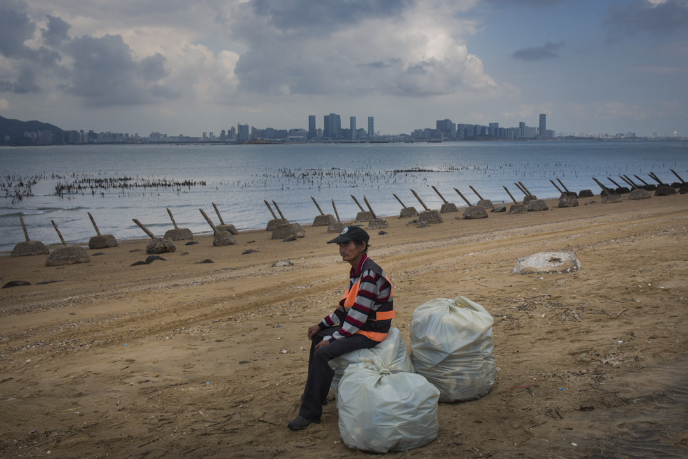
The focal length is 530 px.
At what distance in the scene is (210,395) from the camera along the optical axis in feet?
16.7

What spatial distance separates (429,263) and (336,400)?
23.0ft

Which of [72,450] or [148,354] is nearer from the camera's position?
[72,450]

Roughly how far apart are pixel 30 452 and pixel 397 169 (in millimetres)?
71502

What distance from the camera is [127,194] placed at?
1705 inches

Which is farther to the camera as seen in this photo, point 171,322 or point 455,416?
point 171,322

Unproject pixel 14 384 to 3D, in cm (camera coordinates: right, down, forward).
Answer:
(-352, 165, 568)

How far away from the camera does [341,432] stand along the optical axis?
152 inches

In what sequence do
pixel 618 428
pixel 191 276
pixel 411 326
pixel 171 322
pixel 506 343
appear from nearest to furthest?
1. pixel 618 428
2. pixel 411 326
3. pixel 506 343
4. pixel 171 322
5. pixel 191 276

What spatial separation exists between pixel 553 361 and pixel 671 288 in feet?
9.07

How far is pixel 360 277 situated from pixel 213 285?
6820 mm

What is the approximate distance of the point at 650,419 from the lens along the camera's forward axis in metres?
3.82

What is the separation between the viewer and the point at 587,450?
3527 mm

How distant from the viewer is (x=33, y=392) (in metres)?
5.42

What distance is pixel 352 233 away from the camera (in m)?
4.33

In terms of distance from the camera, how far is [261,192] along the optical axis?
146 feet

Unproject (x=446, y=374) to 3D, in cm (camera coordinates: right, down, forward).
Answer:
(83, 118, 432)

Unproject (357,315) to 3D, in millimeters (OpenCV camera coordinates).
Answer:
(107, 675, 4160)

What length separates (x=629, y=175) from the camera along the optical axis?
5872cm

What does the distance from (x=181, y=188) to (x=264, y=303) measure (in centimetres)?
4240

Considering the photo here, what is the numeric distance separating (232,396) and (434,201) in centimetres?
3349

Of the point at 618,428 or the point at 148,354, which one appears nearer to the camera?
the point at 618,428

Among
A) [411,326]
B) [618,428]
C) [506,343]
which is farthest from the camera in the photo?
[506,343]
